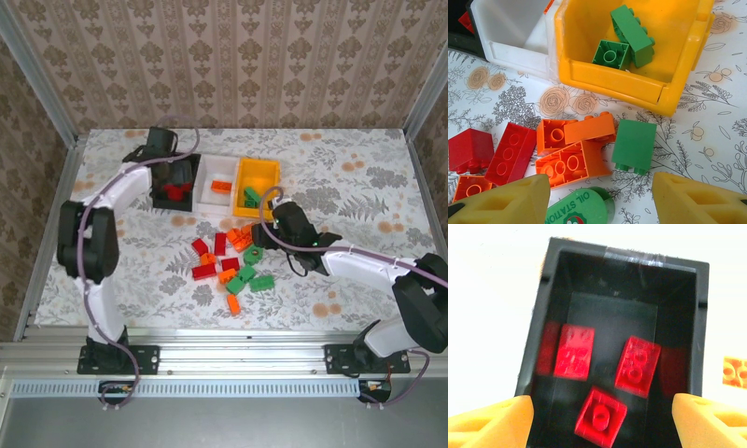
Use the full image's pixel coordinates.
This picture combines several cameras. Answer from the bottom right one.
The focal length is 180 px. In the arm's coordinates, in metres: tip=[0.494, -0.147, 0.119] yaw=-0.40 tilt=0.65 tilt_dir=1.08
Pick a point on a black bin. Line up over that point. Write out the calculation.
Black bin: pixel (700, 317)
Spot straight below the gripper: (597, 390)
Error right in the picture ≈ 0.071 m
Error up in the picture ≈ 0.052 m
Picture right, in the arm's axes = (cos(yaw), sin(yaw)) = (cos(-0.40), sin(-0.40)) = (0.921, -0.389)
Picture up, in the arm's axes = (-sin(yaw), cos(yaw)) = (0.389, 0.921)
Move = error right * picture right + error up * picture up = 0.071 * (0.921, -0.389) + 0.052 * (0.389, 0.921) = (0.086, 0.020) m
Goal = tip + move = (0.494, -0.147) + (0.086, 0.020) = (0.580, -0.127) m
Length of the move = sqrt(0.086^2 + 0.020^2) = 0.088 m
Already lined up (within 0.02 m)? 0.088 >= 0.02, so no
